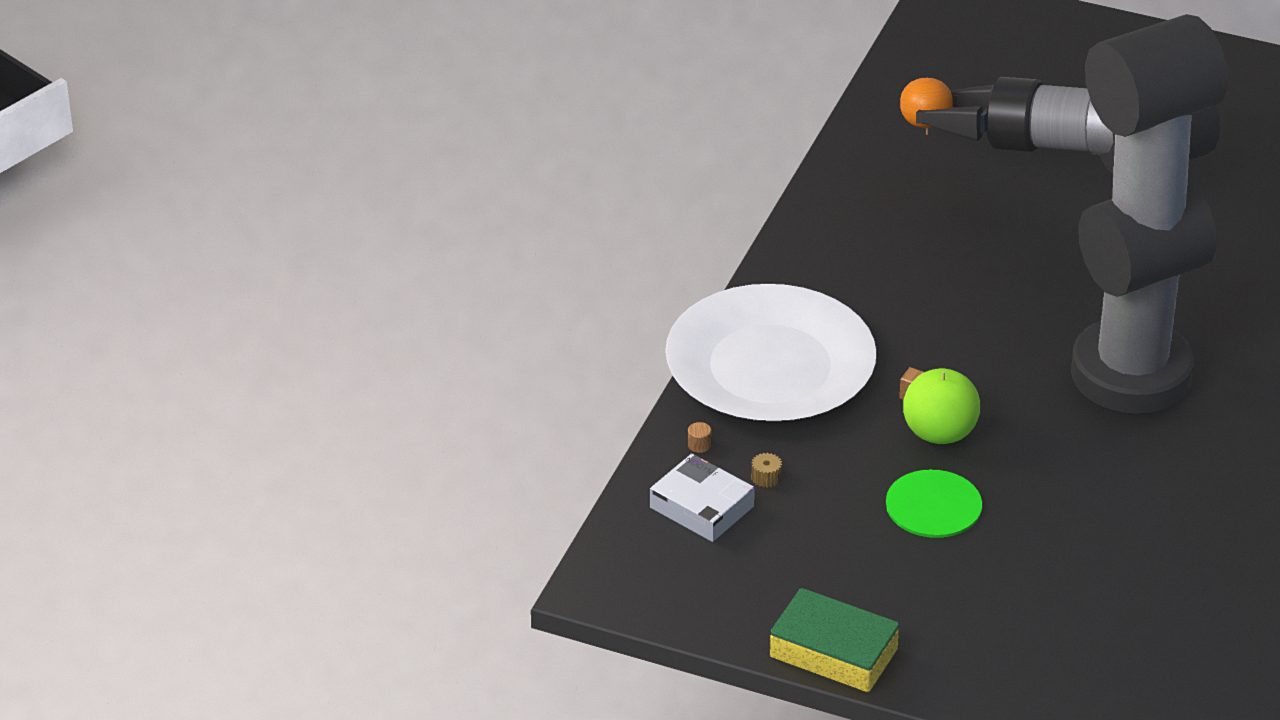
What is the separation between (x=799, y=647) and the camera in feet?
11.79

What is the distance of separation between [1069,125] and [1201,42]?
1.436ft

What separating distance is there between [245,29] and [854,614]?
219.0 cm

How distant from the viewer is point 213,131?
17.396ft

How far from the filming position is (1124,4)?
18.199 ft

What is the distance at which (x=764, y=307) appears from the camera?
402.8 centimetres

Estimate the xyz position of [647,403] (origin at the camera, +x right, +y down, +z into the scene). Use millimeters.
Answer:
(10, 59, 4838)

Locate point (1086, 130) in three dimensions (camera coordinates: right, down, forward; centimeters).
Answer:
(51.1, -26.3, 409.6)

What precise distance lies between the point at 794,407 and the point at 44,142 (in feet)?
5.18

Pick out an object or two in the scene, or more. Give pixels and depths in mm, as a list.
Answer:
- coaster (933, 503): 3793 mm
- gear (766, 470): 3807 mm

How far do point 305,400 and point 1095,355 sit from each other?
4.338ft

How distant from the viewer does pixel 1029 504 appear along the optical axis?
12.459 ft

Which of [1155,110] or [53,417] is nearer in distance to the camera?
[1155,110]

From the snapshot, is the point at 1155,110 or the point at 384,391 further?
the point at 384,391

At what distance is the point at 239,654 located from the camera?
447.8 cm

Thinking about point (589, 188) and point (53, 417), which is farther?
point (589, 188)

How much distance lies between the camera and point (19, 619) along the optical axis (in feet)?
14.85

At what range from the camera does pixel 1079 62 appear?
4403 millimetres
